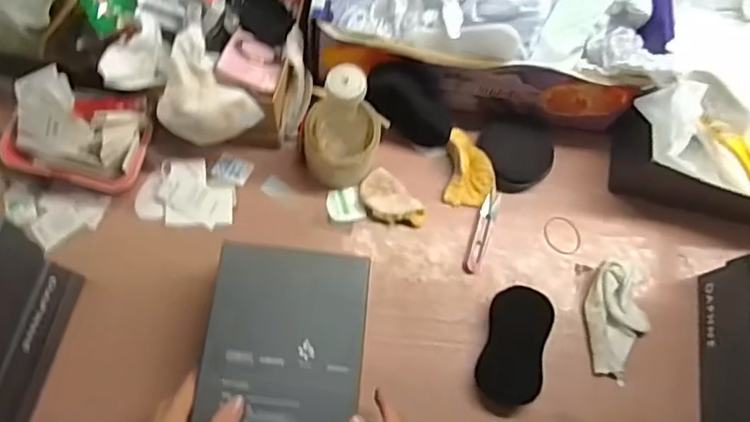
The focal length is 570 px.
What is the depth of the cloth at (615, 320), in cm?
65.7
